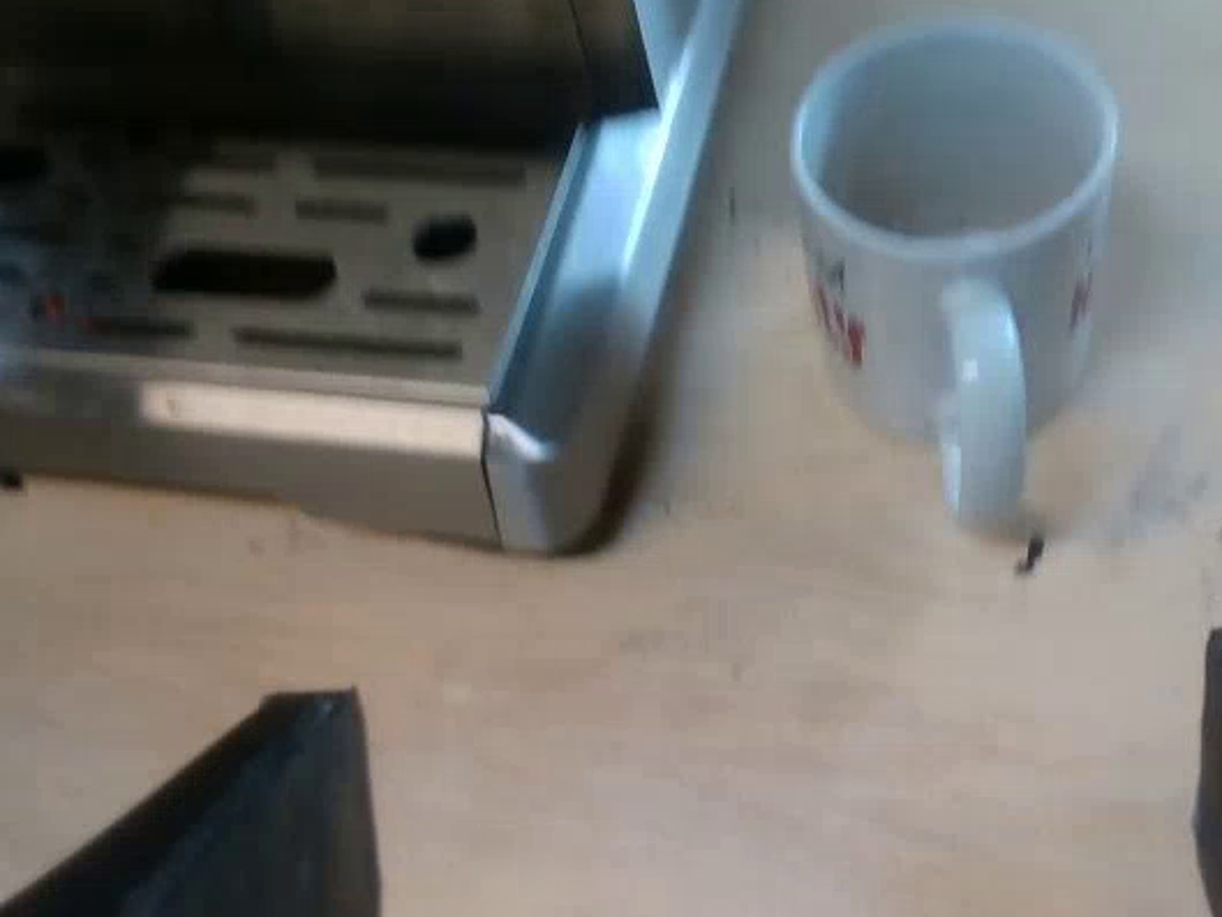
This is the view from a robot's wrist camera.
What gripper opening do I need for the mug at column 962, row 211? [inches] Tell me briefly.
3.1 inches, roughly.
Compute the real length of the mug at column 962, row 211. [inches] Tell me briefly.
around 4.5 inches
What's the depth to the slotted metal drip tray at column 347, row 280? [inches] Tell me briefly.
Roughly 15.6 inches.
